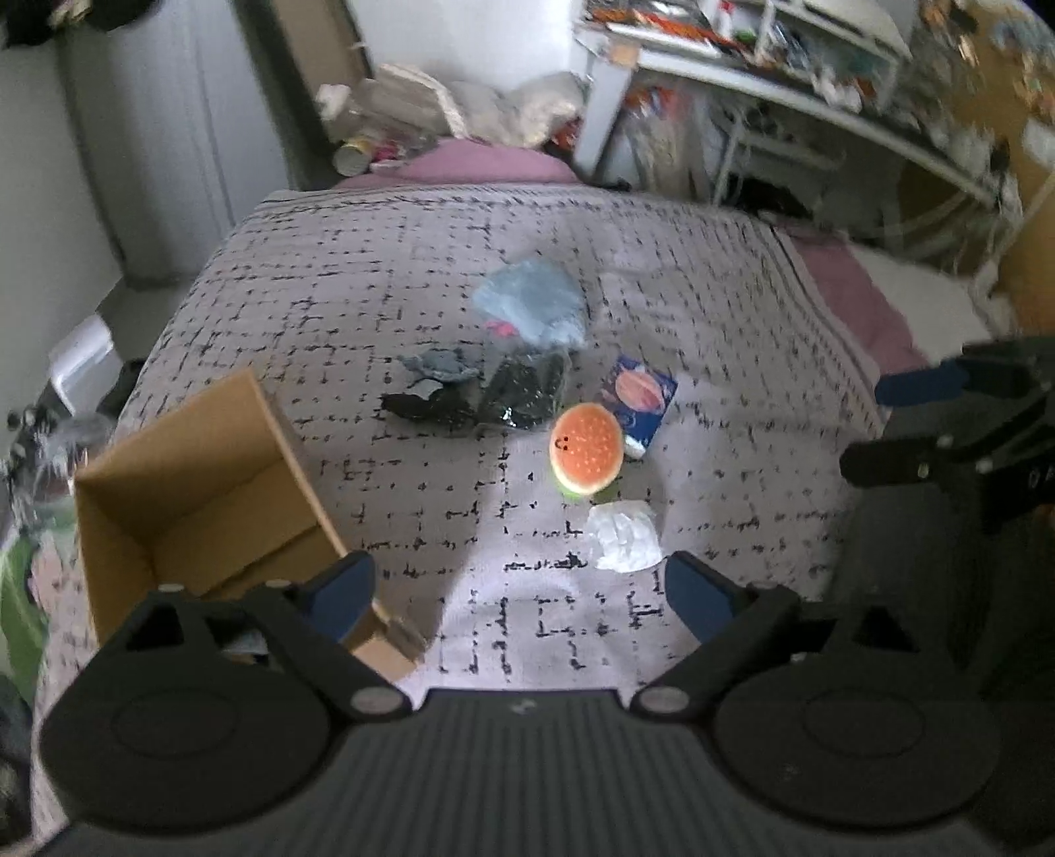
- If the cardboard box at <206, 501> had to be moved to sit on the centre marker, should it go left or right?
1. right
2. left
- 1.
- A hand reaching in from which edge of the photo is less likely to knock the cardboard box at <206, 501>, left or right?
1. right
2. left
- 1.
